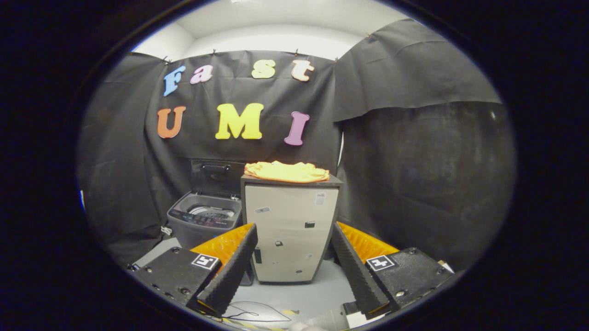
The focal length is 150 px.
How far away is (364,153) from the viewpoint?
0.847 m

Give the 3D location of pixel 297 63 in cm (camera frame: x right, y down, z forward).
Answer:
(-0.6, -101.9, 96.4)

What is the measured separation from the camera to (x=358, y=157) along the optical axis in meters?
0.903

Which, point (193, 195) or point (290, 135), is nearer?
point (193, 195)

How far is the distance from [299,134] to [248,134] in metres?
0.394

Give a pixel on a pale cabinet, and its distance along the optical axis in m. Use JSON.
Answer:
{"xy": [289, 230], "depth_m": 0.575}

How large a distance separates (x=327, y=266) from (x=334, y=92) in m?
1.652

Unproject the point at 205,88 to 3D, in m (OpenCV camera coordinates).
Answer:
(-0.757, -0.742, 0.853)

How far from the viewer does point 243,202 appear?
514mm

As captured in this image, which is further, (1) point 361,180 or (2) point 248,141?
(2) point 248,141

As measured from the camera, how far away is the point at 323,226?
1.959ft

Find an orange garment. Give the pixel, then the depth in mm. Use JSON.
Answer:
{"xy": [286, 171], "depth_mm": 594}

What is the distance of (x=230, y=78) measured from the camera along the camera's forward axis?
34.83 inches

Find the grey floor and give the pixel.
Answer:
(294, 294)

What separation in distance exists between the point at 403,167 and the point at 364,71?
692 millimetres

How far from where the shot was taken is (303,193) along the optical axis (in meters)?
0.537

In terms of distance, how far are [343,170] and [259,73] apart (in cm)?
111.3

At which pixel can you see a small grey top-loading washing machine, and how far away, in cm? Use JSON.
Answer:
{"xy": [204, 219], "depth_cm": 55.0}

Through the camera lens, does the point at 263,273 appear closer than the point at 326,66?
Yes

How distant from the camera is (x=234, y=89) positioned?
92.1 cm

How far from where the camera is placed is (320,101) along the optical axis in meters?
1.086
